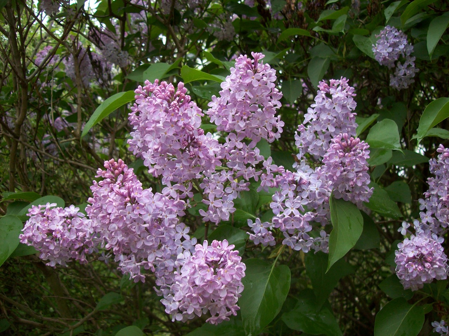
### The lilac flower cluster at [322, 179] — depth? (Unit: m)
It's 0.609 m away.

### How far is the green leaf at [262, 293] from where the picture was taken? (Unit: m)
Approximately 0.598 m.

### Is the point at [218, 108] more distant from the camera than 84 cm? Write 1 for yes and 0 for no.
0

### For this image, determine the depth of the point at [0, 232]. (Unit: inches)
It's roughly 25.7 in from the lens.

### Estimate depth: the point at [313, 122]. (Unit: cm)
It's about 64.9 cm away.

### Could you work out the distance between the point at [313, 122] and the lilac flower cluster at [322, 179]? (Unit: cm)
It comes to 7.3 cm.

